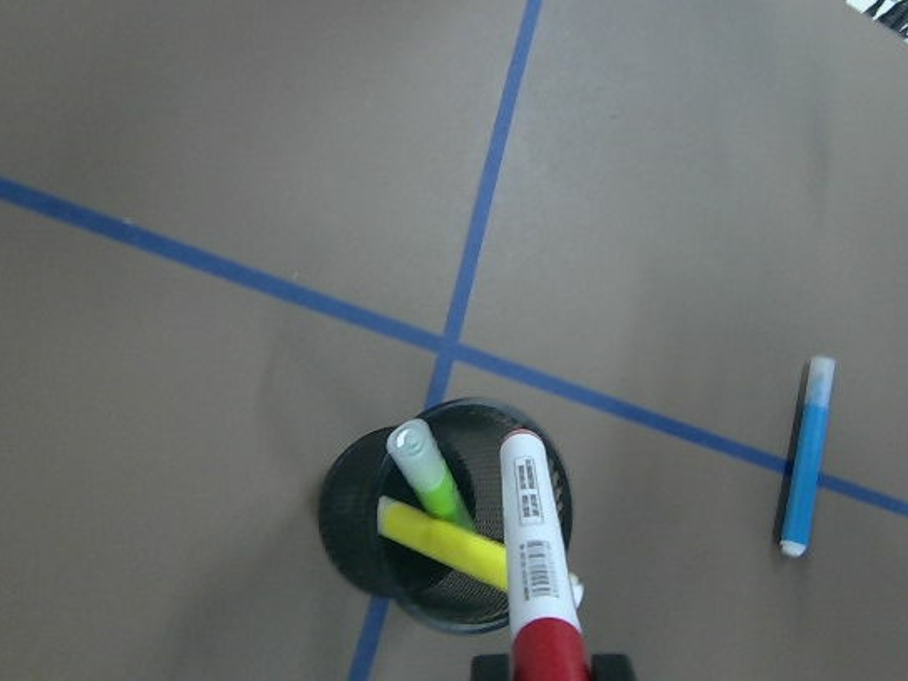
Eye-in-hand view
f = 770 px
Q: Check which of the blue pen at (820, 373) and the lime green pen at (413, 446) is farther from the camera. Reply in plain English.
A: Between the blue pen at (820, 373) and the lime green pen at (413, 446), the greater distance from the camera belongs to the blue pen.
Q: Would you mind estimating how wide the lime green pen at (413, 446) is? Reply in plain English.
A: A gripper closing on the lime green pen at (413, 446) needs an opening of about 1.8cm.
